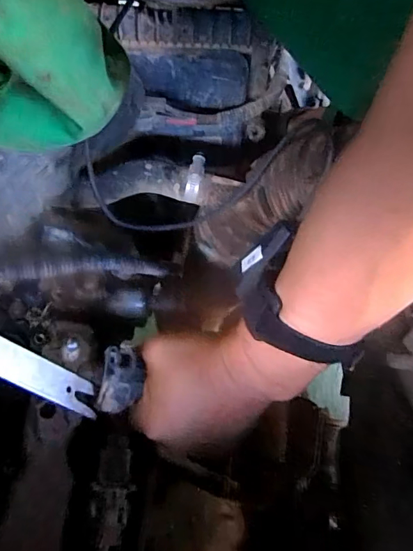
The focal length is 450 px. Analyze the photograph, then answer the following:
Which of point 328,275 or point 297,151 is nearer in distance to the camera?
point 328,275

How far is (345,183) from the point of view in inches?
8.93

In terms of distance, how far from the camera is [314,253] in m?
0.255

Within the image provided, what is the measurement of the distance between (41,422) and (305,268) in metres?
0.216

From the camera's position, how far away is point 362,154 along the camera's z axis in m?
0.214

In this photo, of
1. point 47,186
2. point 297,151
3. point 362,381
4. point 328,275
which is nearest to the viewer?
point 328,275

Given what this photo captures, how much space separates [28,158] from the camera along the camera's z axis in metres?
0.353

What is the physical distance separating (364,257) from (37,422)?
0.251 m

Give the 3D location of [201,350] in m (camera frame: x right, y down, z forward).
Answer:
(-0.004, 0.051, 0.348)

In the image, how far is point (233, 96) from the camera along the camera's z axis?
0.464m

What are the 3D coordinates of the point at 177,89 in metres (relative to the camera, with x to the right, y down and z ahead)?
(-0.032, -0.207, 0.463)

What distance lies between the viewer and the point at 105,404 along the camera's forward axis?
1.145 ft

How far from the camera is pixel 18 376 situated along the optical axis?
0.319m

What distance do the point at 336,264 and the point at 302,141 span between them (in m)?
0.151

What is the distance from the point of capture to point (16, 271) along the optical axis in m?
0.354

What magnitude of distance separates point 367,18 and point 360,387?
1.175 feet

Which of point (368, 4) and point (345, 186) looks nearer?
point (345, 186)

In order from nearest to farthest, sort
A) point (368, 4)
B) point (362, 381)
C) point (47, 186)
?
point (368, 4) < point (47, 186) < point (362, 381)

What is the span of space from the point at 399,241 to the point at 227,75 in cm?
30.8

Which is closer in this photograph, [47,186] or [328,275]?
[328,275]

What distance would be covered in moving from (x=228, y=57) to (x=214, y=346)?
0.967 ft

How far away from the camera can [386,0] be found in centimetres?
26.8

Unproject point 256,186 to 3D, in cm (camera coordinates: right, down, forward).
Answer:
(4.5, -8.4, 39.9)
